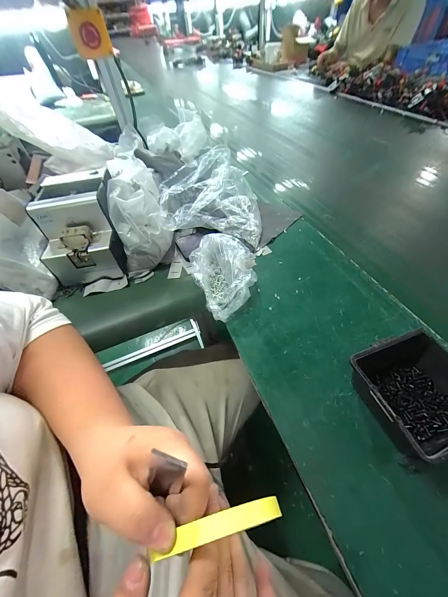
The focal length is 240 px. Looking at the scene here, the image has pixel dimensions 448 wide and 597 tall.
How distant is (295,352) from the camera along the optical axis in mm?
377

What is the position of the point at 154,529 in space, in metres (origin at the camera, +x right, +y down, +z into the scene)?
(-0.043, 0.142, 0.149)

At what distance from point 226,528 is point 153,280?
407 millimetres

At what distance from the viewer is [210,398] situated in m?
0.48

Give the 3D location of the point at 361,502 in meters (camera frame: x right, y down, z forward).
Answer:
(0.146, 0.217, 0.259)

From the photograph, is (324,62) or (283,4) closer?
(324,62)

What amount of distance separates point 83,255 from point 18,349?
22.7 cm

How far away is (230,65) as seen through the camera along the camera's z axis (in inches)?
74.92

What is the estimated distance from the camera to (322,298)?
1.424ft

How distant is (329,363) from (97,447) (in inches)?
12.03

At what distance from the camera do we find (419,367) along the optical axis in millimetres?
328

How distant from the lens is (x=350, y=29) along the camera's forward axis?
1.43 metres

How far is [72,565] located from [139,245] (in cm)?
41.2

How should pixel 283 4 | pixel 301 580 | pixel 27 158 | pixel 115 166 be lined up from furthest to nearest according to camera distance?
pixel 283 4
pixel 27 158
pixel 115 166
pixel 301 580

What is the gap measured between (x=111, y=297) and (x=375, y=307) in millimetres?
478

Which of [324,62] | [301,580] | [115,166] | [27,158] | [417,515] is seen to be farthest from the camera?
[324,62]

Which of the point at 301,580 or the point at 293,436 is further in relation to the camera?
the point at 301,580

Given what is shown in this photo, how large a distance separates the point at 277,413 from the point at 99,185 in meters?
0.49

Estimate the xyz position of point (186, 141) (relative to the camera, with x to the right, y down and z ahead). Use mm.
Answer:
(-116, -488, 759)

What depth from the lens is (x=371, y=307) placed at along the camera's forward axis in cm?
41.4

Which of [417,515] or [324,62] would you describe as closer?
[417,515]

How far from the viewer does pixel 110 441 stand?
0.651 ft

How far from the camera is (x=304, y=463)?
0.942 feet
